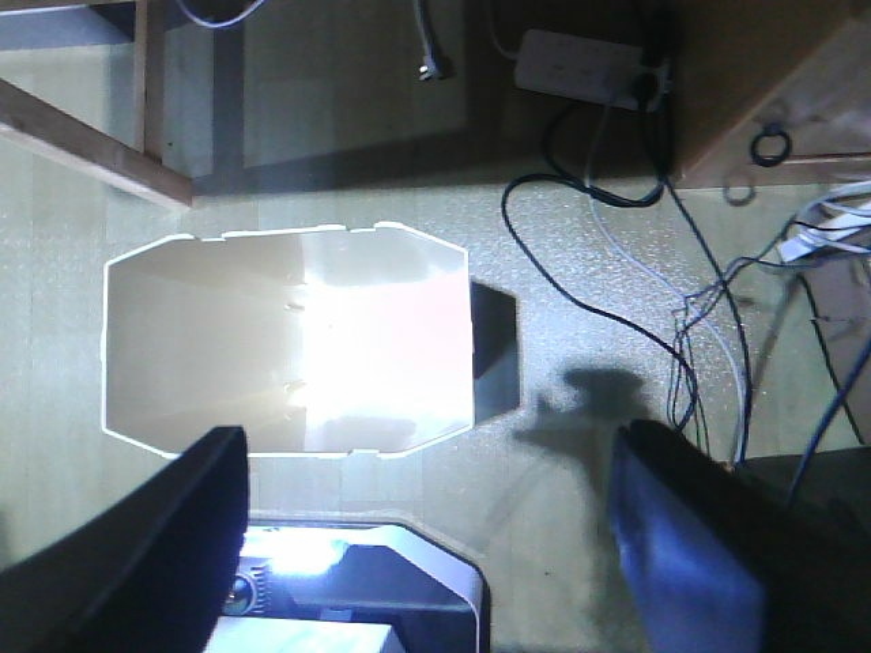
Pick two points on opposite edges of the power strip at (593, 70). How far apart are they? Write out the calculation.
True size ≈ 20.6 cm
Endpoints: (517, 57), (664, 83)
Apparent size = sqrt((664 - 517)^2 + (83 - 57)^2) = 149 px
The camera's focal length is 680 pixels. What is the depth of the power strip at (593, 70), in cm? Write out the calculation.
Depth = focal length * true size / apparent size = 680 * 20.6 / 149 = 94.0 cm
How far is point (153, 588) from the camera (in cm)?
8.4
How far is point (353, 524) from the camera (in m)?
1.002
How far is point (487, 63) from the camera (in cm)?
101.5
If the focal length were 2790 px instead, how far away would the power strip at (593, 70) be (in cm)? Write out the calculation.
Depth = focal length * true size / apparent size = 2790 * 20.6 / 149 = 385.7 cm
